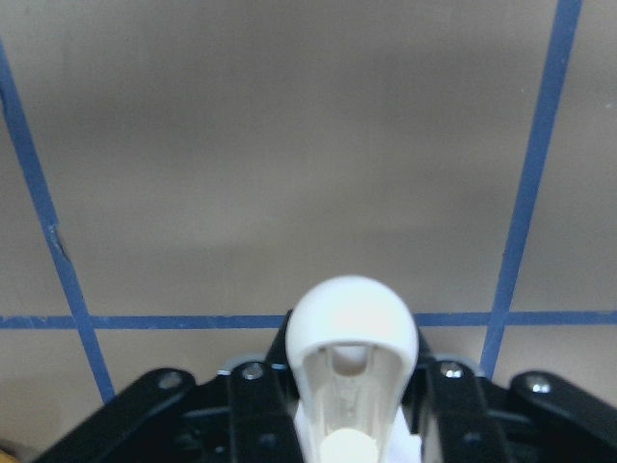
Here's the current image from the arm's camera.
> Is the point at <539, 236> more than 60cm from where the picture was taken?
no
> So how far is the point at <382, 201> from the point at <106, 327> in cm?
17.4
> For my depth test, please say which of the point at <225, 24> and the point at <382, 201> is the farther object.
point at <382, 201>
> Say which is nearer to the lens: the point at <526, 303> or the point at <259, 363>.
point at <259, 363>
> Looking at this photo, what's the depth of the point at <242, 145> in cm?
21.1
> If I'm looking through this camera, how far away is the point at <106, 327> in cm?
25.8
